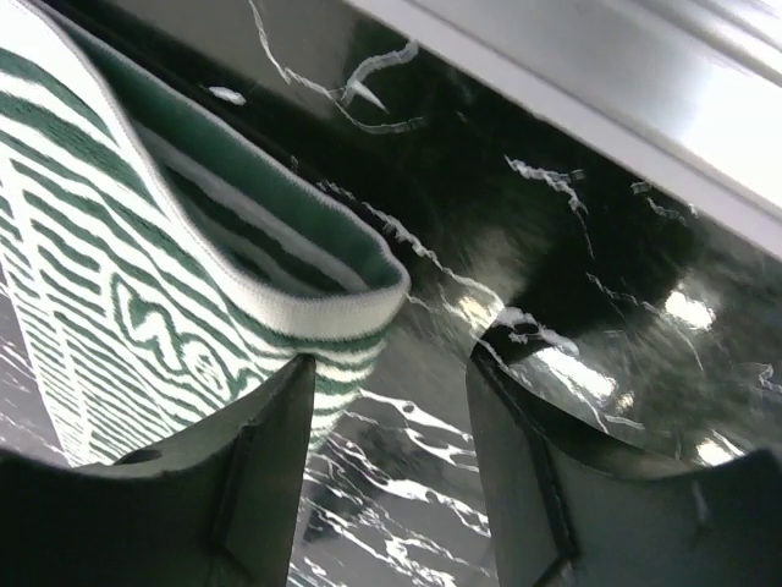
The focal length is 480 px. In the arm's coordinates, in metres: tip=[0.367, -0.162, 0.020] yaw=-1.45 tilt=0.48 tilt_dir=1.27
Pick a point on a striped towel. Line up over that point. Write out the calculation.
Striped towel: at (175, 263)
Spot straight below the gripper: (405, 337)
Error right in the image ≈ -0.090 m
Error up in the image ≈ 0.010 m
Image right, in the arm's axes = (cos(yaw), sin(yaw)) = (cos(-1.45), sin(-1.45)) = (0.121, -0.993)
Image up, in the arm's axes = (-sin(yaw), cos(yaw)) = (0.993, 0.121)
Move = error right × image right + error up × image up = -0.090 × (0.121, -0.993) + 0.010 × (0.993, 0.121) = (-0.001, 0.091) m
Target = tip + move = (0.367, -0.162) + (-0.001, 0.091) = (0.366, -0.071) m
Length of the move = √((-0.001)² + 0.091²) = 0.091 m
Lined up before moving (within 0.02 m)? 0.091 ≥ 0.02, so no
